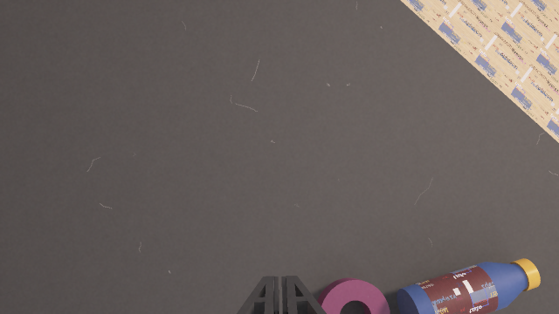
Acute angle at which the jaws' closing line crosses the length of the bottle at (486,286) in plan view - 14°
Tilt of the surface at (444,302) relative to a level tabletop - 14°
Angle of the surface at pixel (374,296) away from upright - 90°
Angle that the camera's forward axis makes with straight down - 13°
